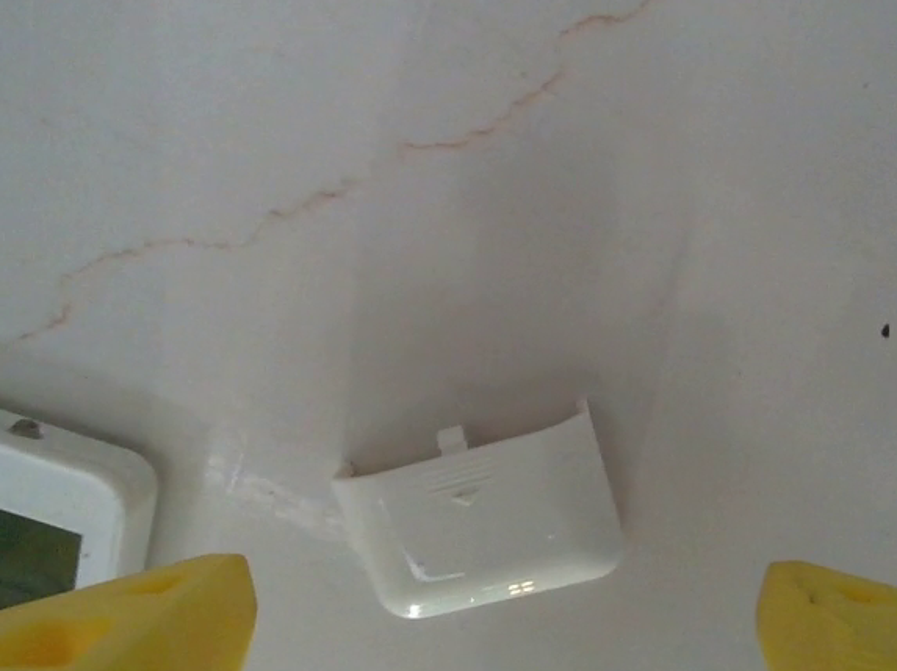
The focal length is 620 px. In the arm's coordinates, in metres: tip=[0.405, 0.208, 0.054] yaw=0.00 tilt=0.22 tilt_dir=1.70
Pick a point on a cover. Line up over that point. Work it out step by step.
Cover: at (478, 515)
Going straight down, the gripper lands at: (510, 493)
Offset right in the picture: about -0.007 m
Offset up in the picture: about -0.005 m
Picture right, in the arm's axes = (cos(yaw), sin(yaw)) = (cos(0.00), sin(0.00)) = (1.000, 0.000)
Picture up, in the arm's axes = (-sin(yaw), cos(yaw)) = (0.000, 1.000)
Move = offset right * picture right + offset up * picture up = -0.007 * (1.000, 0.000) + (-0.005) * (0.000, 1.000) = (-0.007, -0.005) m
Target = tip + move = (0.405, 0.208) + (-0.007, -0.005) = (0.398, 0.203) m
Distance to move = sqrt((-0.007)^2 + (-0.005)^2) = 0.009 m
Lined up to begin with (within 0.02 m)? 0.009 < 0.02, so yes
